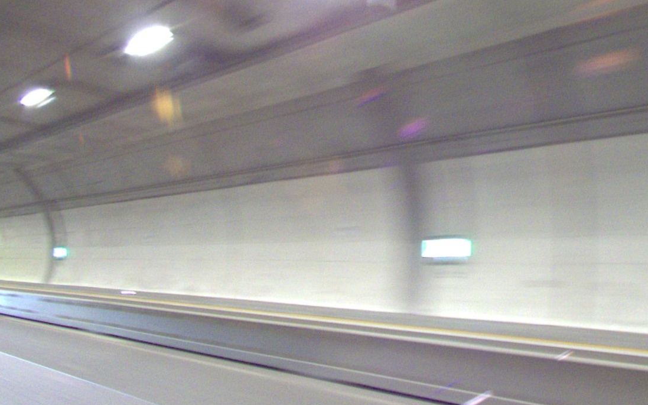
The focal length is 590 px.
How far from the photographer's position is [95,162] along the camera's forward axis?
20.9 metres

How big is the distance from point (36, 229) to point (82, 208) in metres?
5.36

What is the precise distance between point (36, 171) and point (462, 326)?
19.8m

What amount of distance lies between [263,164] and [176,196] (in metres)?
4.65

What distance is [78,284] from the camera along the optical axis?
23.9 metres

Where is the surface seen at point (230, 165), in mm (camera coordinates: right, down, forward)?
(-2403, -910, 15996)

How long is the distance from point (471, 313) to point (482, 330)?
2.92 feet

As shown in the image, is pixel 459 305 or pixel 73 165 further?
pixel 73 165

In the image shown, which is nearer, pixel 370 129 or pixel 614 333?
pixel 614 333

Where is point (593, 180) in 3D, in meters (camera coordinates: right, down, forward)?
(4.32, -0.36, 9.02)

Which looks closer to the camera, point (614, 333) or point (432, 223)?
point (614, 333)

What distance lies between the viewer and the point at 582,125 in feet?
29.3

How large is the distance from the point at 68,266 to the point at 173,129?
11.5 m

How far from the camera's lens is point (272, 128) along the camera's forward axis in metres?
14.1

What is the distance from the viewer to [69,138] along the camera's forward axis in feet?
61.3

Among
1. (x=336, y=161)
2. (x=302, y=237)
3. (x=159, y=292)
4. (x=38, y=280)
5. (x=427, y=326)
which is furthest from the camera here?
(x=38, y=280)

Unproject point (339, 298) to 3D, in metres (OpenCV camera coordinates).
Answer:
(0.37, 2.08, 13.16)

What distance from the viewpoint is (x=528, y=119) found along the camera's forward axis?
957cm

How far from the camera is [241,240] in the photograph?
643 inches

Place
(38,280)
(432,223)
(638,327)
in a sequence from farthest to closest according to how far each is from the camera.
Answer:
(38,280) > (432,223) > (638,327)

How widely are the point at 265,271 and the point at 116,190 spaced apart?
8.10m

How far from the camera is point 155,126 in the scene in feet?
53.9

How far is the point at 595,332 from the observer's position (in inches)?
340
